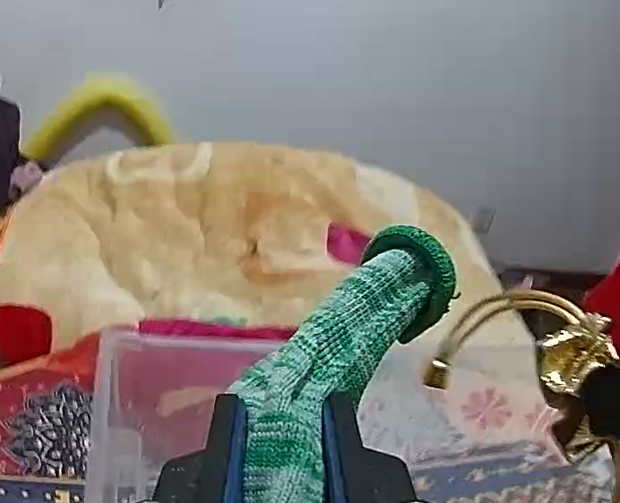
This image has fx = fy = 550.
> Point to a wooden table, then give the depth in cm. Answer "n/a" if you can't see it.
n/a
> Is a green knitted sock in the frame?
Yes
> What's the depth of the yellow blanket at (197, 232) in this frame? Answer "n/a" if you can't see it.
About 70.5 centimetres
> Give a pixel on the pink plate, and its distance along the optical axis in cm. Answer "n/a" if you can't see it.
n/a
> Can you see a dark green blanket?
No
